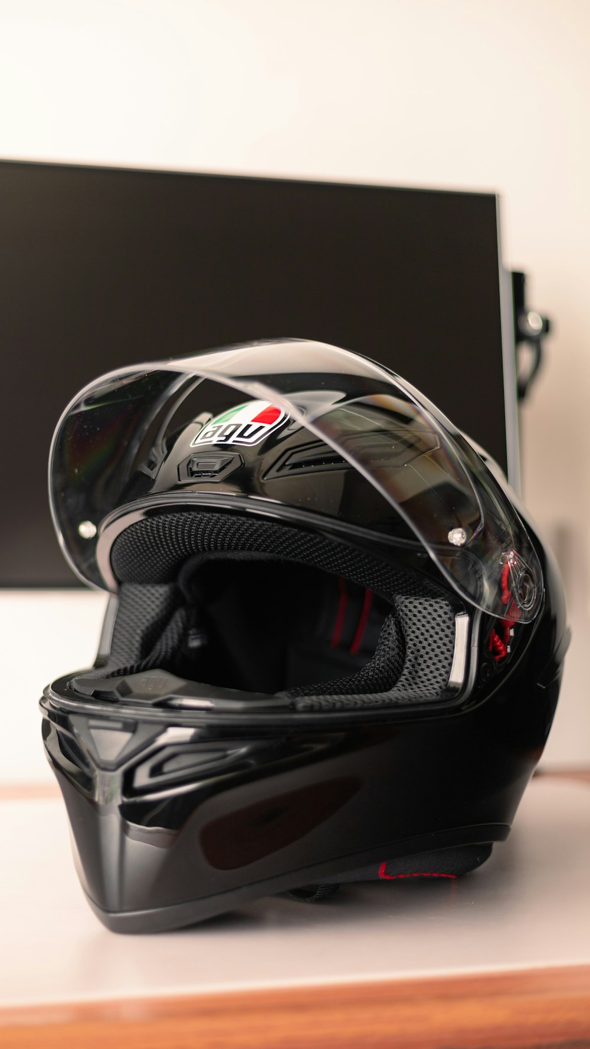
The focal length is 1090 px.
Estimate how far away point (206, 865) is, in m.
0.492
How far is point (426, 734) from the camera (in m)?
0.518
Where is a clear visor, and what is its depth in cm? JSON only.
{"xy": [331, 415], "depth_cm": 49.3}
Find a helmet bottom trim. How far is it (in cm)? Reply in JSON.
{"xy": [312, 877], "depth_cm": 50.5}
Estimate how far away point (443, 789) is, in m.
0.527
